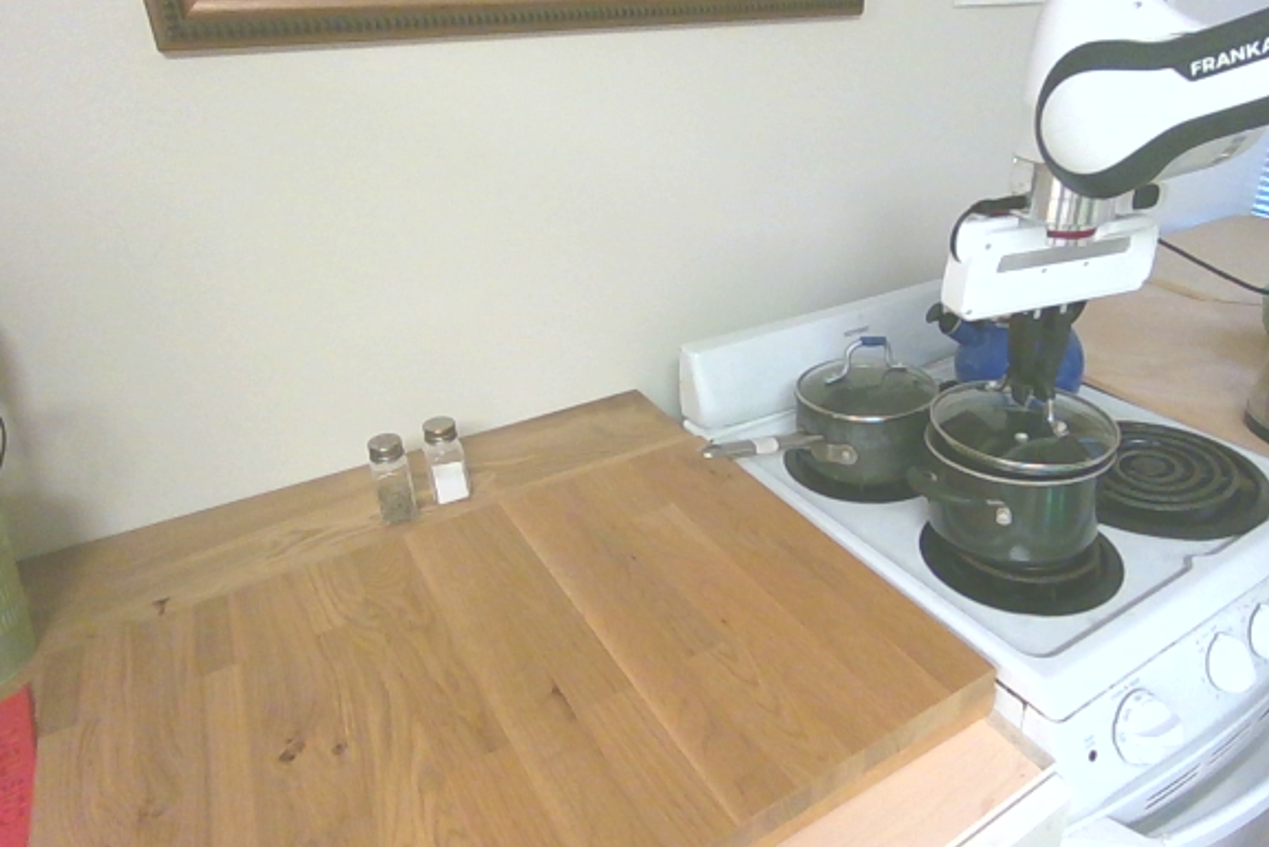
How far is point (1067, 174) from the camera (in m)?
0.576
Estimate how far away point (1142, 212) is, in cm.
71.8
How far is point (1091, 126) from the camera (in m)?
0.548
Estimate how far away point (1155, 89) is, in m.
0.521
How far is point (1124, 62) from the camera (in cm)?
53.2
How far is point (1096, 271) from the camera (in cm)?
74.6
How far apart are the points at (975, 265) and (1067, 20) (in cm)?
18.6
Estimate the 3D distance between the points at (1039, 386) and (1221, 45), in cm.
36.0
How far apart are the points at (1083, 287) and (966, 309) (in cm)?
11.7
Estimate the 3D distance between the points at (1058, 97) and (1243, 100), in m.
0.106
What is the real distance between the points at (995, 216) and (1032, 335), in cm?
11.8
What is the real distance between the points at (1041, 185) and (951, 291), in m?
0.106
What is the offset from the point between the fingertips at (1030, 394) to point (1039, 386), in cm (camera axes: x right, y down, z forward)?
0.5, -0.8, -0.9
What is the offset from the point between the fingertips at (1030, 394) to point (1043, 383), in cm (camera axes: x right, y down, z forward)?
0.6, -1.0, -1.5
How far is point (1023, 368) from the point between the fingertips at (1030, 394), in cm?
3.6
